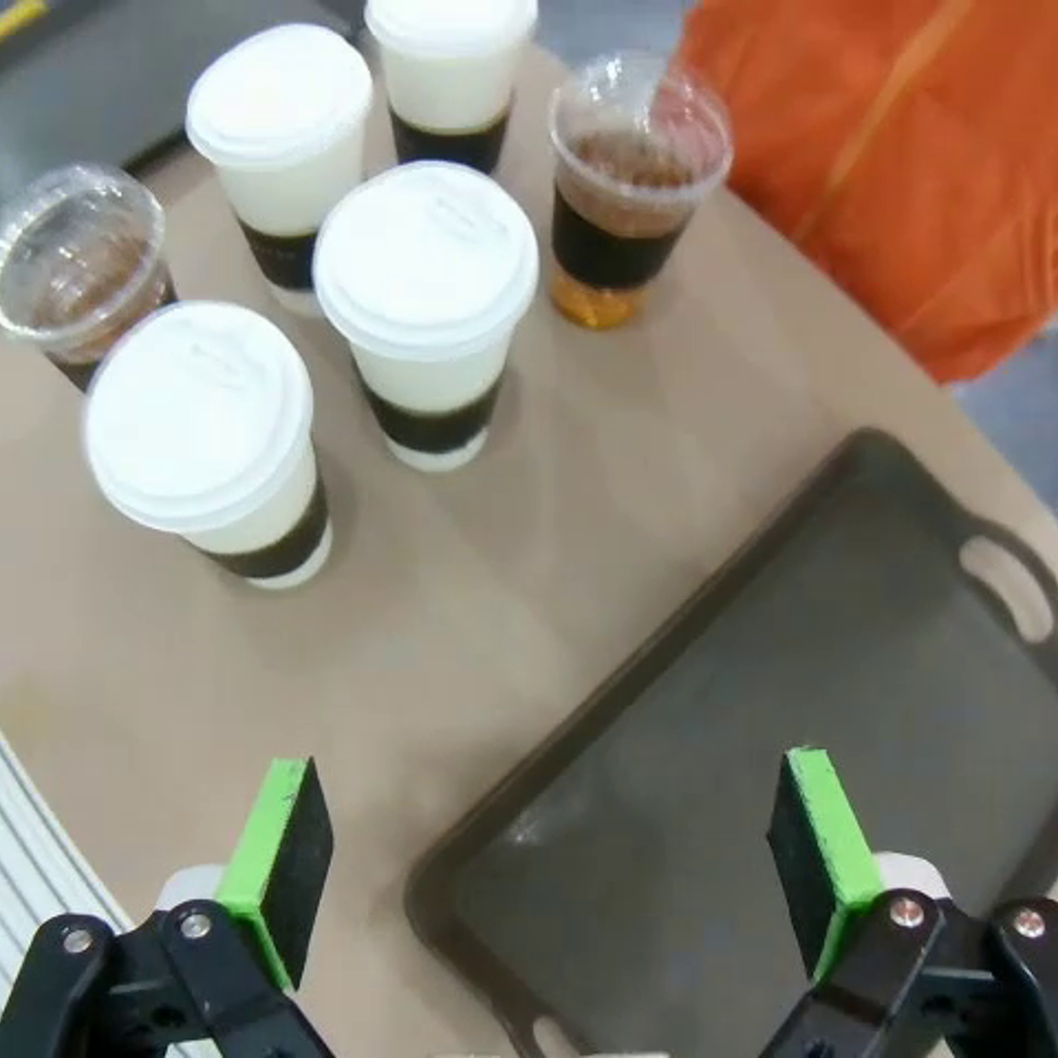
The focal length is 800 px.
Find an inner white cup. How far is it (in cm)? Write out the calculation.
Position in the image: (426, 254)
Edge pixels: (353, 353), (536, 264)
Apparent span = sqrt((536 - 353)**2 + (353 - 264)**2) = 203 px
Physical span ~ 7.9 cm
Distance from the camera = focal length * physical span / apparent span = 800 * 7.9 / 203 = 31.1 cm
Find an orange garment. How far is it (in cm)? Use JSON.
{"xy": [955, 153], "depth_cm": 40.9}
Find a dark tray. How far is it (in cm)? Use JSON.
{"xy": [602, 898], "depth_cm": 38.7}
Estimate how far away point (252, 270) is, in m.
0.467
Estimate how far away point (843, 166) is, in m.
0.471
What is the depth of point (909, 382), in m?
0.504
